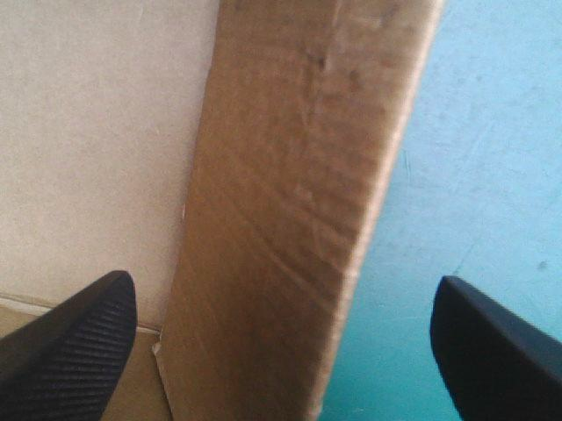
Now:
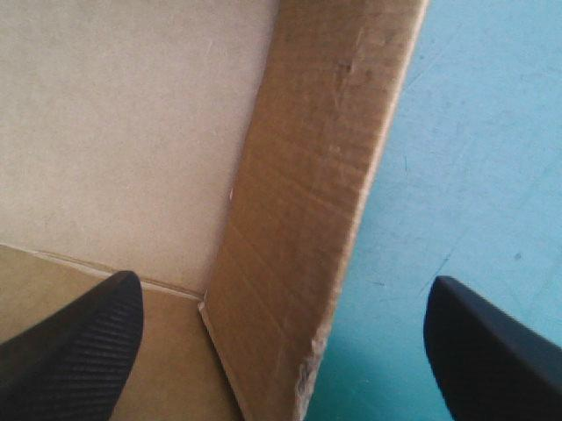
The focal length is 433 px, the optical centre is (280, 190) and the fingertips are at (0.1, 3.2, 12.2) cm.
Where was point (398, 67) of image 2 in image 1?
[406, 68]
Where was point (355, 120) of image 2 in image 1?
[333, 153]
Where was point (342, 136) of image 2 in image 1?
[315, 174]
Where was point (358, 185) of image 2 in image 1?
[342, 261]
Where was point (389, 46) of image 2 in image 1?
[389, 30]
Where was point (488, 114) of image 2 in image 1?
[511, 92]
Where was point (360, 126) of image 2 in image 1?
[342, 165]
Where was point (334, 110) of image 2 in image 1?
[301, 129]
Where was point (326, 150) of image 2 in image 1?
[291, 191]
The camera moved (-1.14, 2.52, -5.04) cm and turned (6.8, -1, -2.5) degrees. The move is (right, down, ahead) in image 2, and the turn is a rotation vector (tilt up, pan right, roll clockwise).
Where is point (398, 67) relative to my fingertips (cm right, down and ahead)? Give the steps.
Same point in image 1: (406, 68)
Lens distortion: small
Corrected for the turn = (406, 68) rotated by (-6.8, 1, 2.5) degrees = (415, 127)
Disparity in y = 127 - 67 = 60 px
Pixels from centre = 127 - 190 = -63 px
Depth = (focal length * move down - pixels from centre * move ahead) / disparity = (433 * 2.52 - (-63) * (-5.04)) / 60 = (1091.16 - 317.52) / 60 = 773.64 / 60 = 12.9 cm
Right of the camera = (x - centre x) * depth / focal length = (398 - 280) * 12.9 / 433 = 3.5 cm
Down from the camera = (y - centre y) * depth / focal length = (67 - 190) * 12.9 / 433 = -3.7 cm
From the fingertips = (right, down, depth) - fingertips = (3.5, -3.7, 12.9) - (0.1, 3.2, 12.2) = (3.4, -6.9, 0.7) cm
Between the fingers? no
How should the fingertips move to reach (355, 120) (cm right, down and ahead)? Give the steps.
Same point in image 1: (333, 153)
Lens distortion: small
Corrected for the turn = (333, 153) rotated by (-6.8, 1, 2.5) degrees = (341, 207)
Disparity in y = 207 - 120 = 87 px
Pixels from centre = 207 - 190 = 17 px
Depth = (focal length * move down - pixels from centre * move ahead) / disparity = (433 * 2.52 - 17 * (-5.04)) / 87 = (1091.16 - (-85.68)) / 87 = 1176.84 / 87 = 13.5 cm
Right of the camera = (x - centre x) * depth / focal length = (355 - 280) * 13.5 / 433 = 2.3 cm
Down from the camera = (y - centre y) * depth / focal length = (120 - 190) * 13.5 / 433 = -2.2 cm
From the fingertips = (right, down, depth) - fingertips = (2.3, -2.2, 13.5) - (0.1, 3.2, 12.2) = (2.2, -5.4, 1.3) cm
Between the fingers? no
